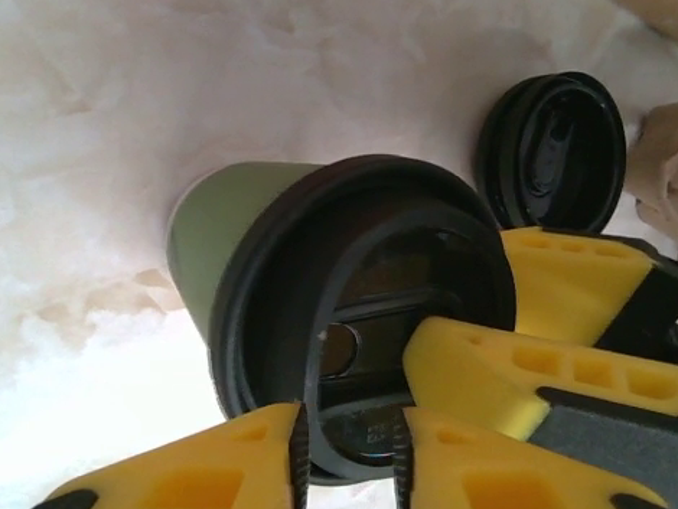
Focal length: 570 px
How far is point <134, 111> from me, looking through this camera?
(A) 210 mm
(B) 436 mm
Answer: (A) 210 mm
Report the depth value at point <561, 377>.
(A) 276 mm
(B) 119 mm
(C) 181 mm
(D) 419 mm
Answer: (B) 119 mm
Now find how far point <560, 176> is from point <362, 444>.
(A) 47 mm
(B) 216 mm
(C) 101 mm
Answer: (B) 216 mm
Quick one: depth of point <406, 469>?
(A) 76 mm
(B) 47 mm
Answer: (A) 76 mm
Which is further off, point <230, 369> or point <560, 176>?
(A) point <560, 176>
(B) point <230, 369>
Answer: (A) point <560, 176>
How far does the camera sit from point <362, 444>?
(A) 145 mm
(B) 67 mm
Answer: (A) 145 mm
